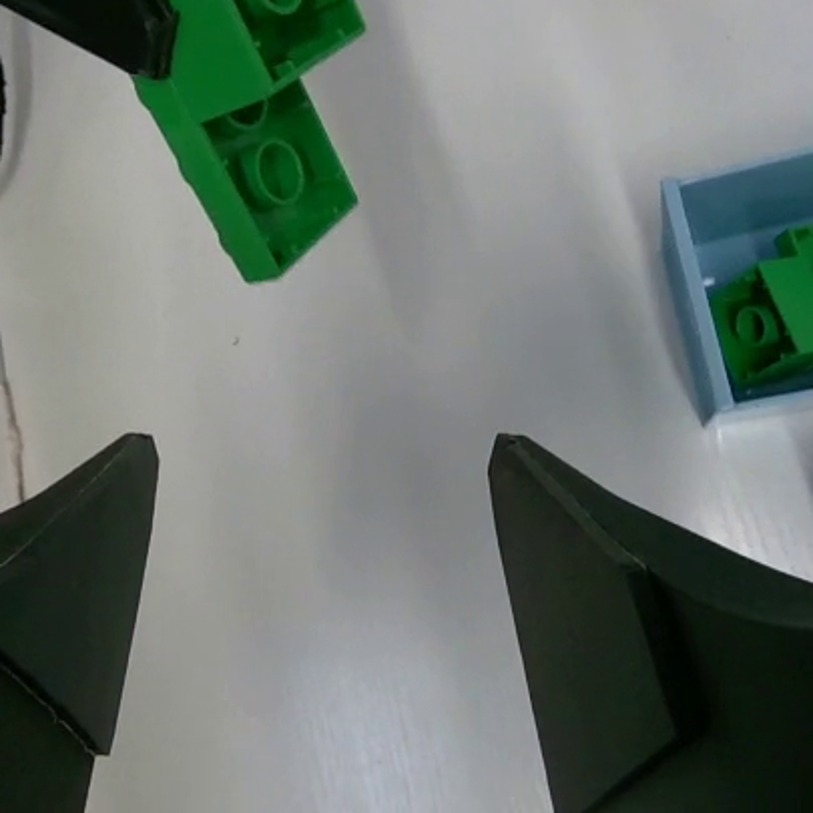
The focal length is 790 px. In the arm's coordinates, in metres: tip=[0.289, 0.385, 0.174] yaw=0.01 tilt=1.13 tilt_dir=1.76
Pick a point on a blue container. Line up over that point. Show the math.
Blue container: at (725, 219)
Spot straight below the gripper: (489, 497)
Offset right in the picture ≈ 0.094 m
Offset up in the picture ≈ 0.092 m
Picture right, in the arm's axes = (cos(yaw), sin(yaw)) = (cos(0.01), sin(0.01)) = (1.000, 0.010)
Picture up, in the arm's axes = (-sin(yaw), cos(yaw)) = (-0.010, 1.000)
Move = offset right * picture right + offset up * picture up = 0.094 * (1.000, 0.010) + 0.092 * (-0.010, 1.000) = (0.093, 0.093) m
New position = tip + move = (0.289, 0.385) + (0.093, 0.093) = (0.382, 0.478) m
Distance to move = sqrt(0.093^2 + 0.093^2) = 0.132 m
Lined up already (within 0.02 m)? 0.132 >= 0.02, so no
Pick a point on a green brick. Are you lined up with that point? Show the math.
Green brick: at (261, 165)
Spot straight below the gripper: (489, 497)
Offset right in the picture ≈ -0.006 m
Offset up in the picture ≈ 0.054 m
Picture right, in the arm's axes = (cos(yaw), sin(yaw)) = (cos(0.01), sin(0.01)) = (1.000, 0.010)
Picture up, in the arm's axes = (-sin(yaw), cos(yaw)) = (-0.010, 1.000)
Move = offset right * picture right + offset up * picture up = -0.006 * (1.000, 0.010) + 0.054 * (-0.010, 1.000) = (-0.007, 0.054) m
New position = tip + move = (0.289, 0.385) + (-0.007, 0.054) = (0.282, 0.439) m
Distance to move = sqrt((-0.007)^2 + 0.054^2) = 0.054 m
Lined up (within 0.02 m)? 0.054 >= 0.02, so no
